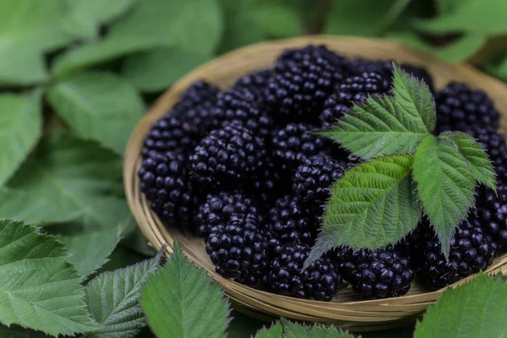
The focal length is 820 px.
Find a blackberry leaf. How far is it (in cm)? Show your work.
Pixel: (443, 186)
Edge pixels: (433, 136), (446, 257)
Size in pixels = √((446 - 433)² + (257 - 136)²) = 122 px
Real size ≈ 3.7 cm
Depth = focal length · real size / size in pixels = 820 · 3.7 / 122 = 24.9 cm
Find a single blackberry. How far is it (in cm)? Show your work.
Pixel: (301, 278)
Edge pixels: (271, 264), (340, 286)
Size in pixels = √((340 - 271)² + (286 - 264)²) = 72 px
Real size ≈ 2.2 cm
Depth = focal length · real size / size in pixels = 820 · 2.2 / 72 = 25.1 cm
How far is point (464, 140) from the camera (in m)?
0.265
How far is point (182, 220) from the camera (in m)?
0.285
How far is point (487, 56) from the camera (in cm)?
36.9
